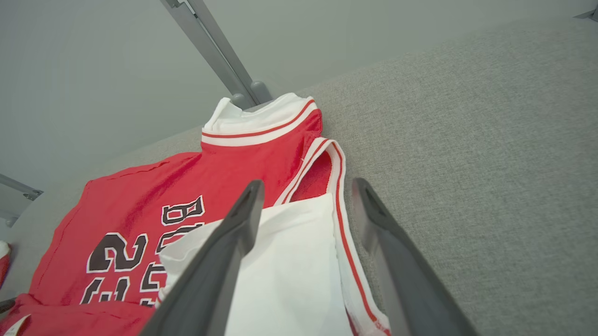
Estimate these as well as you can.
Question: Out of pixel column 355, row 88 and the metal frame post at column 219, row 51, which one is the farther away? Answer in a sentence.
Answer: I'd go with the metal frame post at column 219, row 51.

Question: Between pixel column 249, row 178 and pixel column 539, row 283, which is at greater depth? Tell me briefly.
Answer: Probably pixel column 249, row 178.

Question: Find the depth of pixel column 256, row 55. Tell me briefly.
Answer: Maybe 548 millimetres.

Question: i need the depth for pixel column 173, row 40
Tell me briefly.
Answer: Around 493 millimetres.

